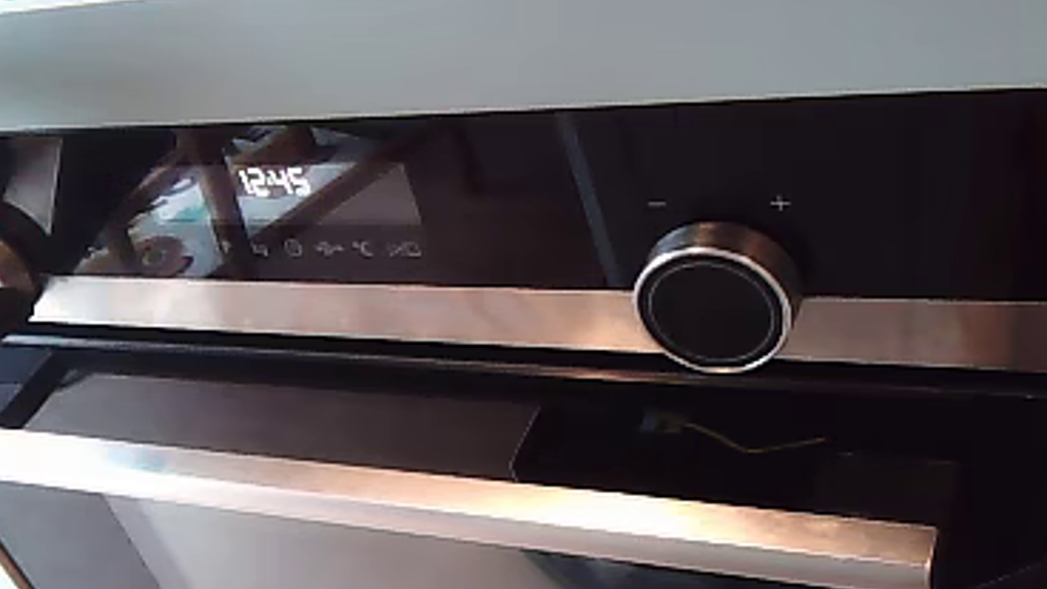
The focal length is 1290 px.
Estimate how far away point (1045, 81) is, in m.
0.28
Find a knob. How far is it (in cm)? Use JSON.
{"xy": [718, 285], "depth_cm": 35.7}
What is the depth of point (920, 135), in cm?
30.9
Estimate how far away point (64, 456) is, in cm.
56.8
